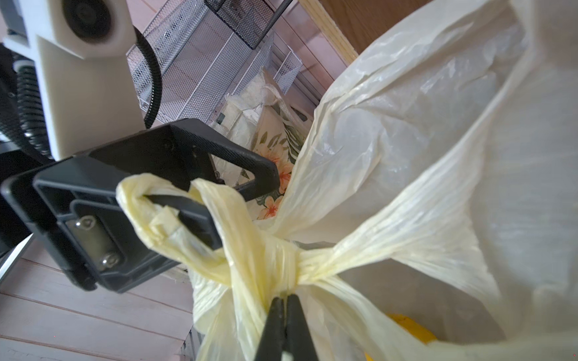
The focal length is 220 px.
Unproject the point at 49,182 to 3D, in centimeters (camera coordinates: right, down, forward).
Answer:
(-9.7, 0.1, 8.6)

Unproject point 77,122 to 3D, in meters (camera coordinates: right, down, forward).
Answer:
(-0.114, -0.029, 0.116)

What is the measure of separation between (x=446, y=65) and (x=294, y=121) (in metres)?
0.179

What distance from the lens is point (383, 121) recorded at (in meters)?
0.103

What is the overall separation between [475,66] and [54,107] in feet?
0.606

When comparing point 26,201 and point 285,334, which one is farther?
point 26,201

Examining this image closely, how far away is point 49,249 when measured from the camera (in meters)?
0.104

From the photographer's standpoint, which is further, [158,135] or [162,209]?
[158,135]

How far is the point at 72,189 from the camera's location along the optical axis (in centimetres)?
8.6

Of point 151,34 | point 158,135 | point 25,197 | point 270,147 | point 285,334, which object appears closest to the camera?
point 285,334

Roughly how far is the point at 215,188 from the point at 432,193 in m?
0.079

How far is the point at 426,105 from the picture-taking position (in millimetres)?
93

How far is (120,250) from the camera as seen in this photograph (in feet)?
0.341

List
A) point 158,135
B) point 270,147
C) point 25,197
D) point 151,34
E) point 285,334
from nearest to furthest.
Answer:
point 285,334 < point 25,197 < point 158,135 < point 270,147 < point 151,34

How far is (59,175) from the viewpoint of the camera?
0.290ft

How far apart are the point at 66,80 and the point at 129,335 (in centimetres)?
67.5

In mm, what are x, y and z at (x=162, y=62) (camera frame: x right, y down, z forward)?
(-269, -235, 464)

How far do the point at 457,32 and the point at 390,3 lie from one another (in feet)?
0.451

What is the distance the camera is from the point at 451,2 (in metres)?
0.078

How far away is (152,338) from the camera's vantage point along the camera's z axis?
57.4 cm

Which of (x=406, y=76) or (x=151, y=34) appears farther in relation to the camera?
(x=151, y=34)

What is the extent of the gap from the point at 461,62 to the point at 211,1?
53.3cm

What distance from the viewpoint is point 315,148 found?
0.119 meters
